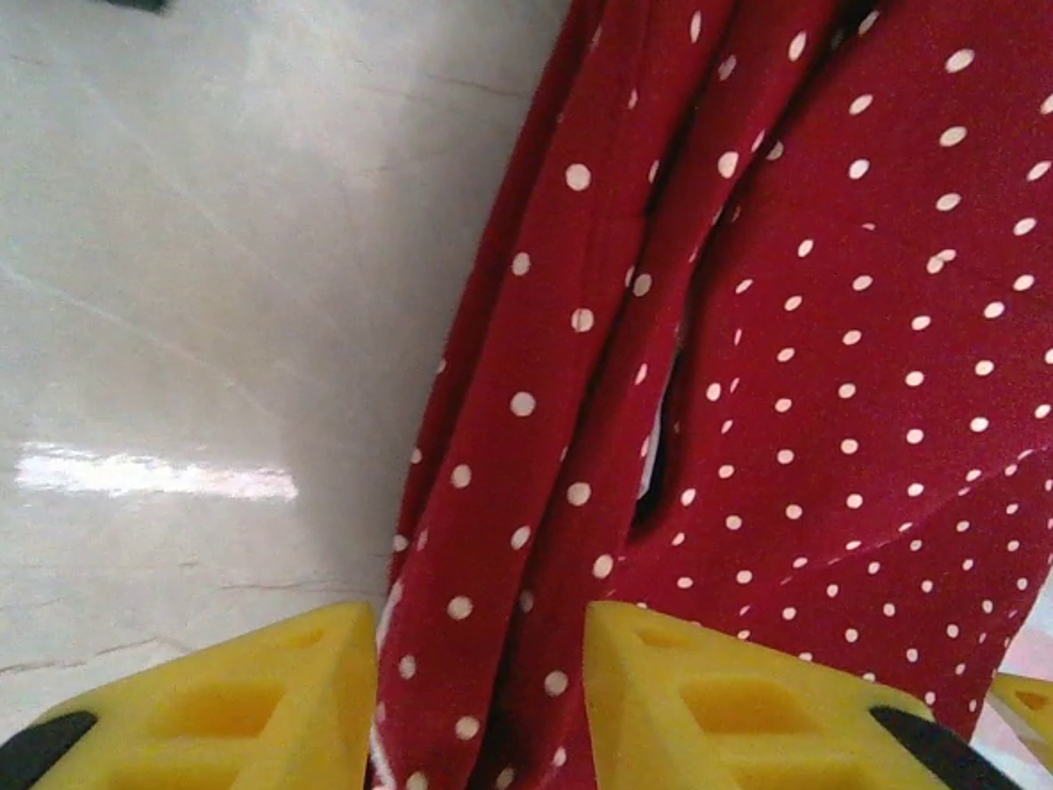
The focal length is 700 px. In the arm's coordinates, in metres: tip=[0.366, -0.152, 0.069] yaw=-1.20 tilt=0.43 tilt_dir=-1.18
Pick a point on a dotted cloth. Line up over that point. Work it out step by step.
Dotted cloth: at (767, 236)
Where the gripper would land: (437, 568)
Offset right in the picture ≈ 0.071 m
Offset up in the picture ≈ 0.040 m
Picture right, in the arm's axes = (cos(yaw), sin(yaw)) = (cos(-1.20), sin(-1.20)) = (0.362, -0.932)
Picture up, in the arm's axes = (-sin(yaw), cos(yaw)) = (0.932, 0.362)
Move = offset right * picture right + offset up * picture up = 0.071 * (0.362, -0.932) + 0.040 * (0.932, 0.362) = (0.063, -0.052) m
Target = tip + move = (0.366, -0.152) + (0.063, -0.052) = (0.429, -0.204) m
Length of the move = sqrt(0.063^2 + (-0.052)^2) = 0.082 m
Already lined up (within 0.02 m)? 0.082 >= 0.02, so no
